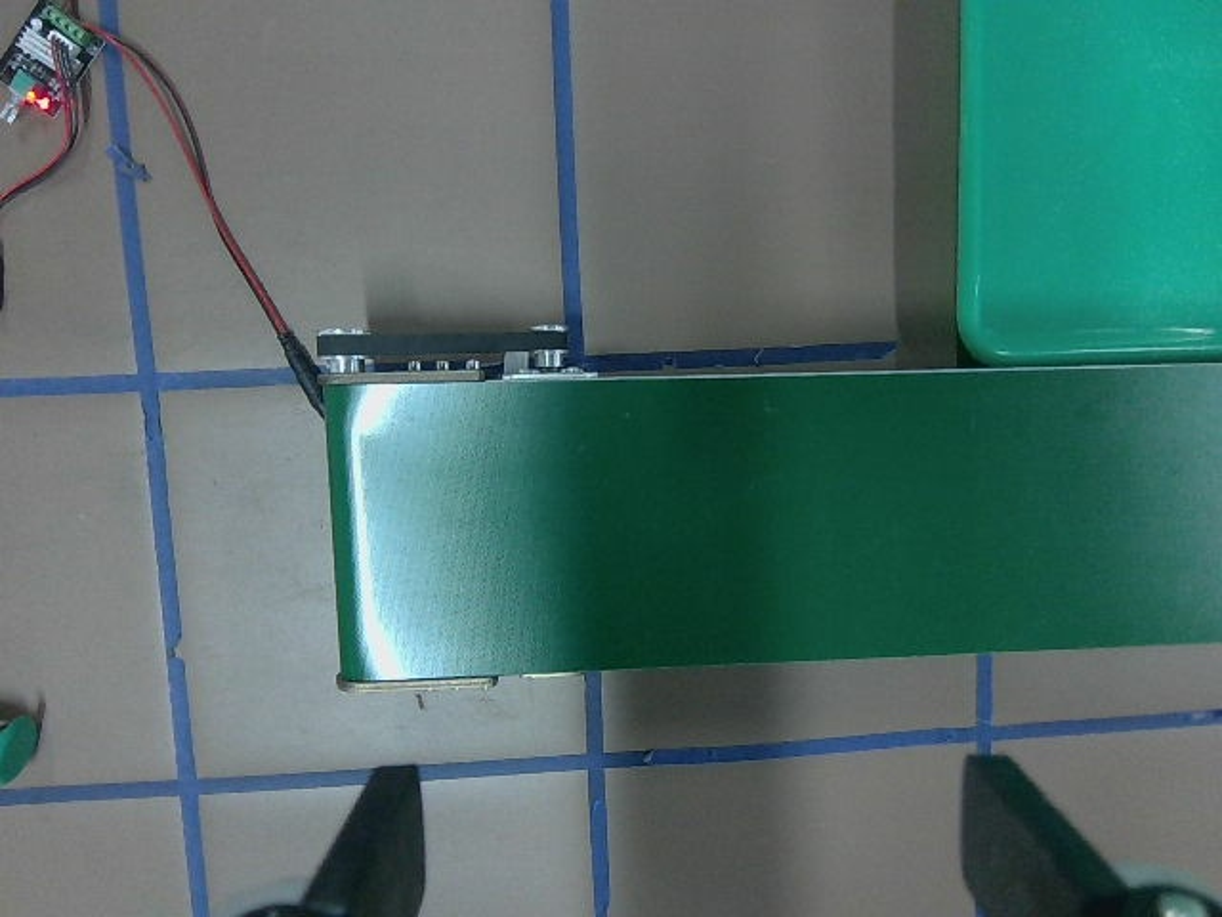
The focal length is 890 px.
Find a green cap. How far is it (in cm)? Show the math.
Pixel: (20, 736)
Edges: (19, 717), (19, 772)
Span in the image = 772 - 717 = 55 px
True span ≈ 3.3 cm
Depth = focal length * true span / span in the image = 890 * 3.3 / 55 = 53.4 cm
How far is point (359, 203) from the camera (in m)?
0.491
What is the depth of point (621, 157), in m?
0.497
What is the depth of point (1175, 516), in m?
0.460
